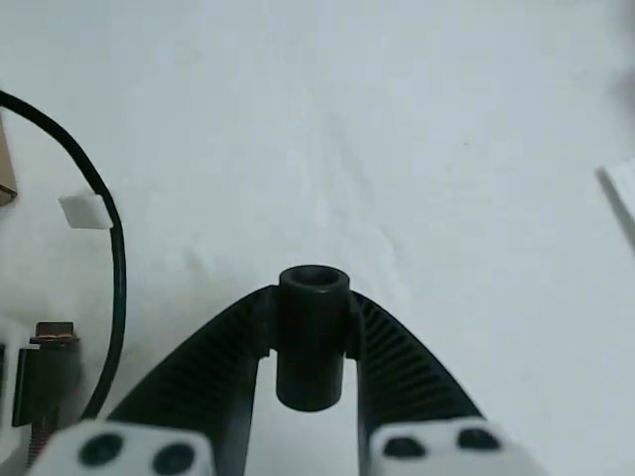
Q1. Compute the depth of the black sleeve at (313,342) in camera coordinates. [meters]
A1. Roughly 0.121 meters.

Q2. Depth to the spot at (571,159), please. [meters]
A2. Roughly 0.193 meters.

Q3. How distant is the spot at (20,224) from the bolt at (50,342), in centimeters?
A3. Roughly 6.5 centimeters.

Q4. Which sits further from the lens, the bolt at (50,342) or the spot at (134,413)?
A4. The bolt at (50,342).

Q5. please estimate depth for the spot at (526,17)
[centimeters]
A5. Roughly 21.0 centimeters.

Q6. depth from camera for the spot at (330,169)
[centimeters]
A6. Roughly 20.5 centimeters.

